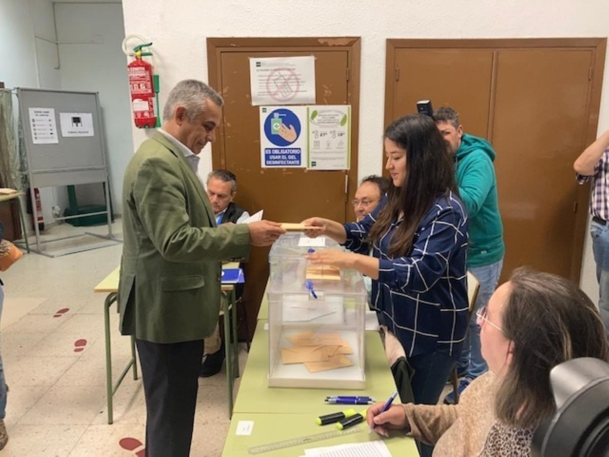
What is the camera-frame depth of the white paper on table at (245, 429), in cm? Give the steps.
Edges: (236, 427), (253, 427)
Actual span parallel to the image plane ≈ 4.4 cm
Span in pixels = 253 − 236 = 17 px
Focal length ≈ 480 px
Depth = focal length × actual span / span in pixels = 480 × 4.4 / 17 = 124.2 cm
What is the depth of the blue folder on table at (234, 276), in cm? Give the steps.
Edges: (221, 276), (244, 276)
Actual span parallel to the image plane ≈ 12.7 cm
Span in pixels = 244 − 221 = 23 px
Depth = focal length × actual span / span in pixels = 480 × 12.7 / 23 = 265.0 cm
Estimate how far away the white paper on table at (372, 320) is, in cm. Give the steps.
Edges: (372, 310), (372, 331)
Actual span parallel to the image plane ≈ 7.9 cm
Span in pixels = 331 − 310 = 21 px
Depth = focal length × actual span / span in pixels = 480 × 7.9 / 21 = 180.6 cm
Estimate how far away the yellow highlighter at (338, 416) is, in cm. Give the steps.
Edges: (316, 422), (356, 411)
Actual span parallel to the image plane ≈ 11.0 cm
Span in pixels = √((356 − 316)² + (422 − 411)²) = 41 px
Depth = focal length × actual span / span in pixels = 480 × 11.0 / 41 = 128.8 cm
